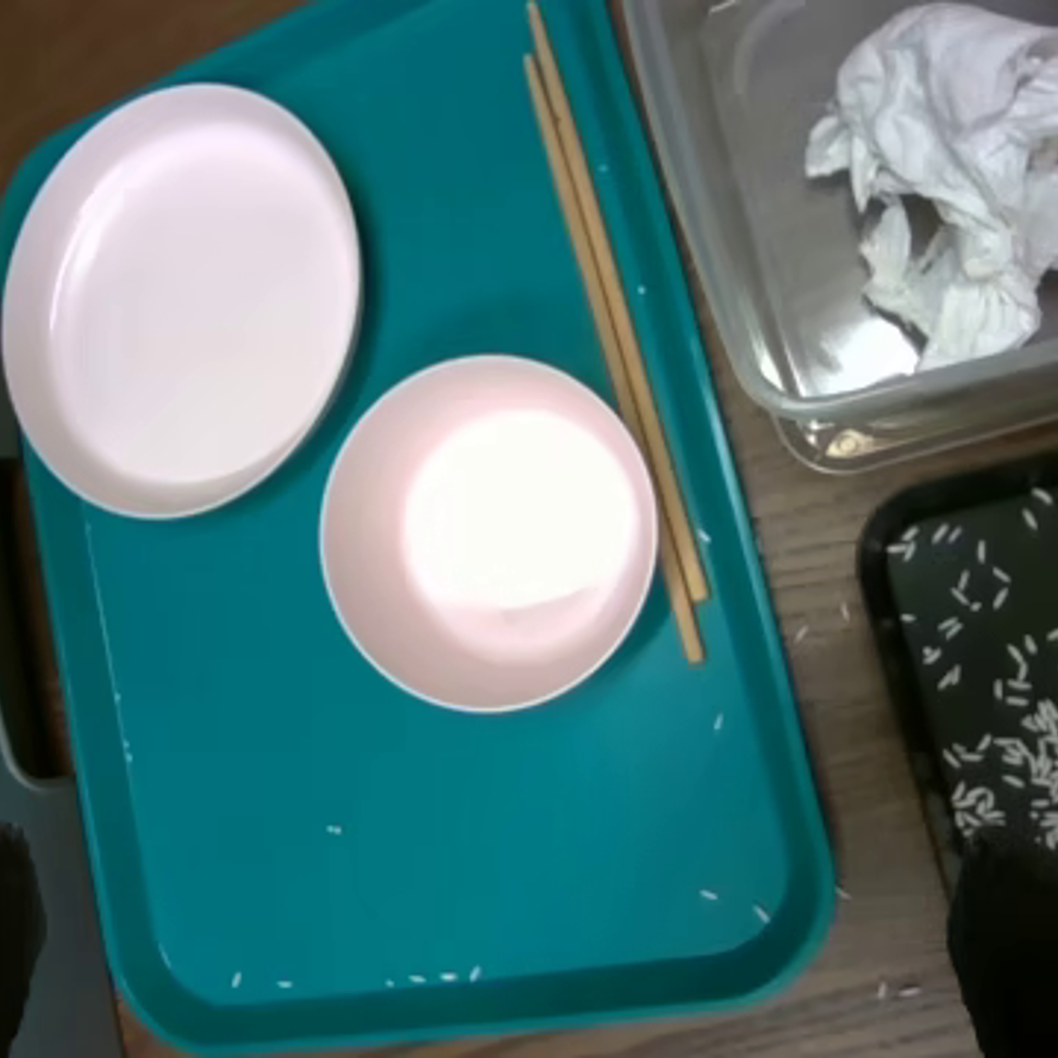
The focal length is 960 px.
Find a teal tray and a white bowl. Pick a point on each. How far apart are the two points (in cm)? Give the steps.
Teal tray: at (568, 877), depth ~ 35.3 cm
White bowl: at (489, 498), depth ~ 36.6 cm
Difference in the image plane ~ 14.4 cm
Depth difference = 36.6 - 35.3 = 1.3 cm
Distance = sqrt(difference in the image plane**2 + depth difference**2) = sqrt(14.4**2 + 1.3**2) = 14.5 cm
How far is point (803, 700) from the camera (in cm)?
32.9
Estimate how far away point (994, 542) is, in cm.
30.8
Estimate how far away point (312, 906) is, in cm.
38.9
